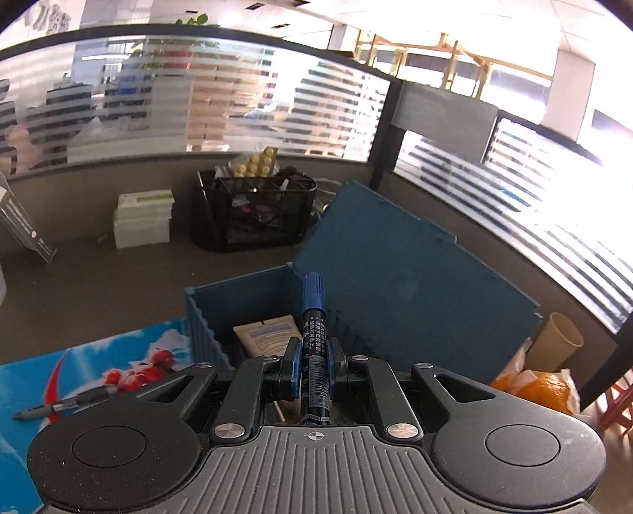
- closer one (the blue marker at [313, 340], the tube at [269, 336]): The blue marker.
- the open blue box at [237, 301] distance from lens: 27.2 cm.
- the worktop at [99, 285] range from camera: 32.2 cm.
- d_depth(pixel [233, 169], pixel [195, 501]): 42.4 cm.
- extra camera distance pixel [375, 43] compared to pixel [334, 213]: 339.9 cm.
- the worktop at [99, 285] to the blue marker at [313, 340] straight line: 34.8 cm.
